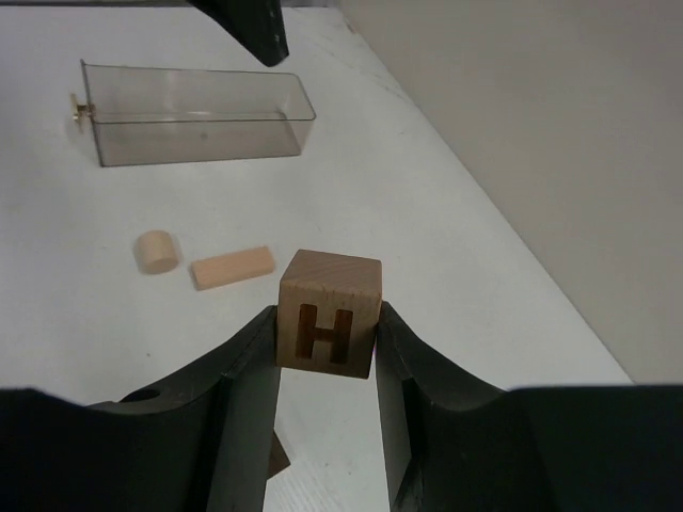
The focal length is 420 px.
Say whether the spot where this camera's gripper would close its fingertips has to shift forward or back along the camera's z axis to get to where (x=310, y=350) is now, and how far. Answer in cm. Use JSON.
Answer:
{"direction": "back", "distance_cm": 2.1}

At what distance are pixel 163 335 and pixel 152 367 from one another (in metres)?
0.028

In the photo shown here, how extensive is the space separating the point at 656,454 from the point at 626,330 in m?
0.563

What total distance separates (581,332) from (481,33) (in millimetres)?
395

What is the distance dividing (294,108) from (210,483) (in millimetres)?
516

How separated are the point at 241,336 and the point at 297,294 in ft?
0.068

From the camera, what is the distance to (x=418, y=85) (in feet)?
2.099

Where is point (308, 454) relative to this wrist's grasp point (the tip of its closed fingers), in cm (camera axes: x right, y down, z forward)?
(-2.3, 14.3, 19.8)

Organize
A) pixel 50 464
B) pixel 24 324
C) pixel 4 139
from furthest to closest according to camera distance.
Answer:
pixel 4 139 > pixel 24 324 > pixel 50 464

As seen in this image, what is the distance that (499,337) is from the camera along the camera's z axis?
477 millimetres

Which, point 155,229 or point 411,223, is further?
point 411,223

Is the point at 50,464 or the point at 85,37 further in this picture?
the point at 85,37

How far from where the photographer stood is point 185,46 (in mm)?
553

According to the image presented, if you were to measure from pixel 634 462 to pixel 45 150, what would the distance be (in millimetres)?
506

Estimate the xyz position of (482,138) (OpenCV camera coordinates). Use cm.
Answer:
(19.1, -16.6, 57.6)

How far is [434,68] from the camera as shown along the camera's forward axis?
1.977ft

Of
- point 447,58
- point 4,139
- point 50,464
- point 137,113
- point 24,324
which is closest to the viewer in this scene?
point 50,464

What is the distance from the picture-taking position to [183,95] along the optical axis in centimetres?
47.4

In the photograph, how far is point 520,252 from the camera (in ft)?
1.840

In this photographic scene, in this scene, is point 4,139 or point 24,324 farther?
point 4,139

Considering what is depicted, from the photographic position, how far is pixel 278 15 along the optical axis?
0.512ft

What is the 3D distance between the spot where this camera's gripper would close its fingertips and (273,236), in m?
0.308

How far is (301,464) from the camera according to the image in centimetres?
34.2

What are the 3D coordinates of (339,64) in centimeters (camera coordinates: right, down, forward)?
(-0.6, -30.0, 64.7)

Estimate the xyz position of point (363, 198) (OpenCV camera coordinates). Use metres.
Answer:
(0.024, -0.074, 0.516)

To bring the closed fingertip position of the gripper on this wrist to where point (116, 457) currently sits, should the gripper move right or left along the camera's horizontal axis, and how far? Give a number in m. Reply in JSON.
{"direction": "left", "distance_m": 0.020}

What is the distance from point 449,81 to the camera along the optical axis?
0.588 meters
